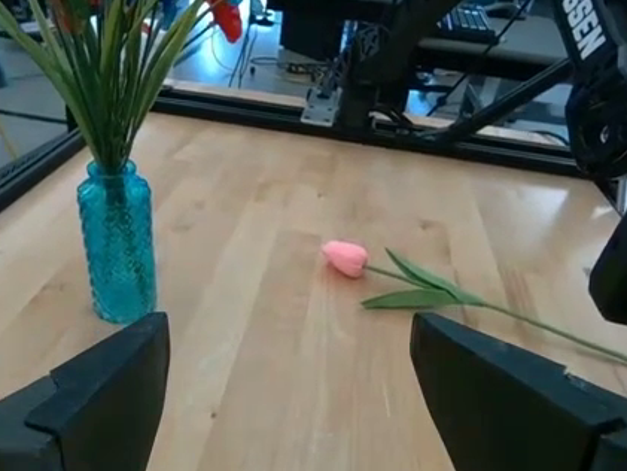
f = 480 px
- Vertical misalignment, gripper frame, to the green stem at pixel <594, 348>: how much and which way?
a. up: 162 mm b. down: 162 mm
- b
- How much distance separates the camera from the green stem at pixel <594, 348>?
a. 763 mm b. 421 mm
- b
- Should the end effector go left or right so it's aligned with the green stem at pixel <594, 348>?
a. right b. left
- a
